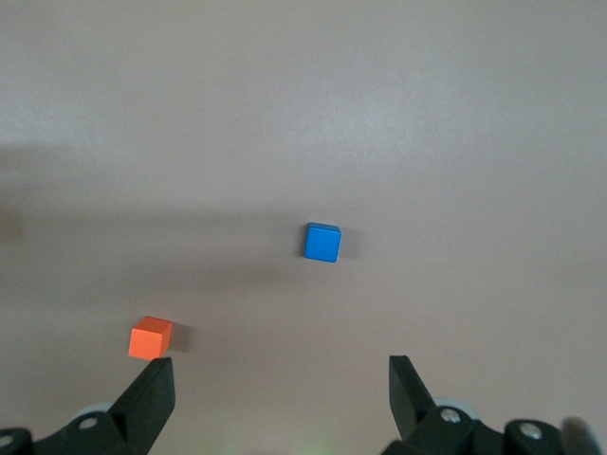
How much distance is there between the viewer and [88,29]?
0.55 metres

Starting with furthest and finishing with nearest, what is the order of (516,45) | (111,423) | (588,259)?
(588,259)
(516,45)
(111,423)

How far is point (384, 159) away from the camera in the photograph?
1.920ft

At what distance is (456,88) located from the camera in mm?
565

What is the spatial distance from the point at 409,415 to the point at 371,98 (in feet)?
1.71

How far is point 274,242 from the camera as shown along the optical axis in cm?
60.9

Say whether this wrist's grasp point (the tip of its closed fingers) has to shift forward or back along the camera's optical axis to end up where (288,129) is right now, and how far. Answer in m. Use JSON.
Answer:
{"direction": "forward", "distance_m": 0.413}

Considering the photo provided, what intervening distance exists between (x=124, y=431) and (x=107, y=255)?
0.57 meters

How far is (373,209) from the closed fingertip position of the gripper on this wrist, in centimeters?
46.1

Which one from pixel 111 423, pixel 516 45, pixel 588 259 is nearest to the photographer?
pixel 111 423

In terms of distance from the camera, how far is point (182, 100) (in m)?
0.57

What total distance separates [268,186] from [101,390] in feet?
1.58

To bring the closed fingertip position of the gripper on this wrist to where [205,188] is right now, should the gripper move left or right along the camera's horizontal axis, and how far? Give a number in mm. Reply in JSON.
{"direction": "left", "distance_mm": 152}

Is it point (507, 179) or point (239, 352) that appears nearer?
point (507, 179)

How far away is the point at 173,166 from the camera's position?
23.10 inches

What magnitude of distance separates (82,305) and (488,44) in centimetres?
78.7

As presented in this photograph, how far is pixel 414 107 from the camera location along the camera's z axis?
0.57m

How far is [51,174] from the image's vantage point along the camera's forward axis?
1.932 ft

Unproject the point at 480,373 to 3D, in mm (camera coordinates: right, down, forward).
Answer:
(313, 258, 653)

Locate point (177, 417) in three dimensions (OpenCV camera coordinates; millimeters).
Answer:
(-235, 347, 670)

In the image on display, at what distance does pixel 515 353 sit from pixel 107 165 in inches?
30.11

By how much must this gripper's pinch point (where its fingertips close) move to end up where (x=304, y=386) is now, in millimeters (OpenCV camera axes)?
(9, 223, 494)

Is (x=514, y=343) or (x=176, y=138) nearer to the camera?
(x=176, y=138)

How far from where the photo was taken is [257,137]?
579 millimetres

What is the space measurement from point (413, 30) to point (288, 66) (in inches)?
7.67

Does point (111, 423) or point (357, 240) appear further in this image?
point (357, 240)

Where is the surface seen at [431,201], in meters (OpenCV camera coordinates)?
(0.204, -0.045, 0.597)
